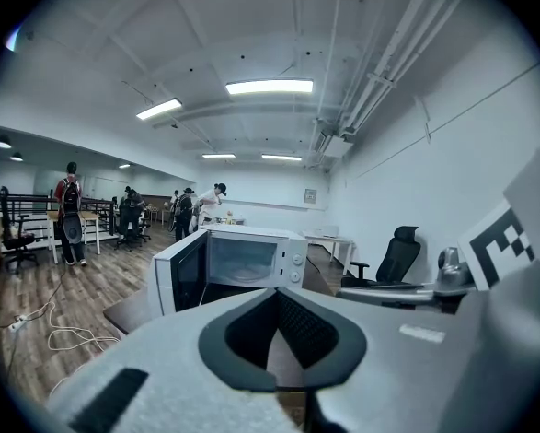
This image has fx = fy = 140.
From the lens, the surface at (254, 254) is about 2ft away.
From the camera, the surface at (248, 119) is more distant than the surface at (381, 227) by 4ft.
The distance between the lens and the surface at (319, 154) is 14ft.
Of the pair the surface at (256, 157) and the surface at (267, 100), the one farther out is the surface at (256, 157).
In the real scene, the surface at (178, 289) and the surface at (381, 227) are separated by 8ft, point to point.
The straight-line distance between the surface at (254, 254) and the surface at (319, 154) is 15ft.
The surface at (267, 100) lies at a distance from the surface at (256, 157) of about 9ft.
